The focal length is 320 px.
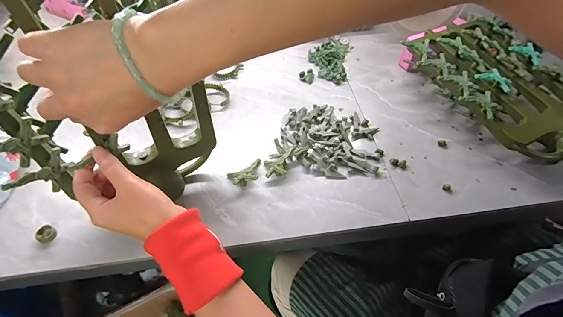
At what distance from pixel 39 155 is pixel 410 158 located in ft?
1.744

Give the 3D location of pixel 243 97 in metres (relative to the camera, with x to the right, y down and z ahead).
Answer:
(-0.077, -0.122, 0.633)

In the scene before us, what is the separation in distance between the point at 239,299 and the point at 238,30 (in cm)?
25.7

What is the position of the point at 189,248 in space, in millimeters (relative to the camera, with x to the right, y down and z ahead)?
(-92, 90, 315)

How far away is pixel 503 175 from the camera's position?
533 millimetres

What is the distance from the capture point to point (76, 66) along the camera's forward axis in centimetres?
22.0

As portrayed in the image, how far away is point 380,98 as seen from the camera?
650 mm

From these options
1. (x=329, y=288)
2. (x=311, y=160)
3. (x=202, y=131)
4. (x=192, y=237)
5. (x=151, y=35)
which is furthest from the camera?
(x=329, y=288)

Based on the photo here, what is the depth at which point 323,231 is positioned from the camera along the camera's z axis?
45.9cm

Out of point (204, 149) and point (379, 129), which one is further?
point (379, 129)

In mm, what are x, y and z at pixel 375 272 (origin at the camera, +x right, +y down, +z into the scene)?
(187, 226, 626)

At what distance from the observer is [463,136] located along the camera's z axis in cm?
58.5

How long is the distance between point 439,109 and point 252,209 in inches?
17.07

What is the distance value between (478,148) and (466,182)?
0.089m

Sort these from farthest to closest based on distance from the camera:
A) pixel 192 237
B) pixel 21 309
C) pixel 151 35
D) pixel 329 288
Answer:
pixel 21 309, pixel 329 288, pixel 192 237, pixel 151 35

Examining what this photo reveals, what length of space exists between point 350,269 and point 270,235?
0.821 ft

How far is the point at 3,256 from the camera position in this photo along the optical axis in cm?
42.5

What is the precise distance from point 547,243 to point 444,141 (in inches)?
8.92

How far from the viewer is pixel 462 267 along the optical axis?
47.3 cm

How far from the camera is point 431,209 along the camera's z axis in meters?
0.488

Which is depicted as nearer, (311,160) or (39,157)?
(39,157)

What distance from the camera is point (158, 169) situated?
446 mm
